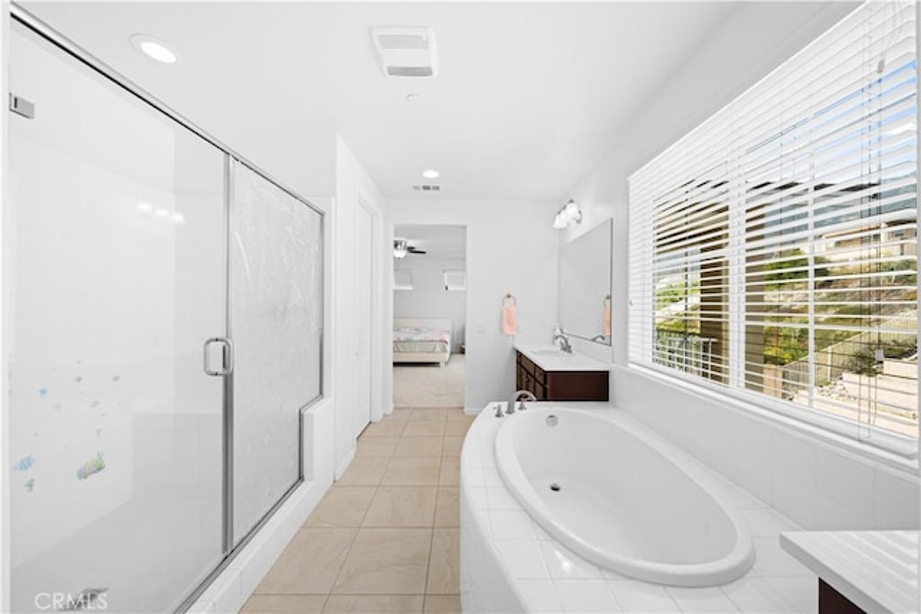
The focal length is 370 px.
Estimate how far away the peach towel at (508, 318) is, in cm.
405.9
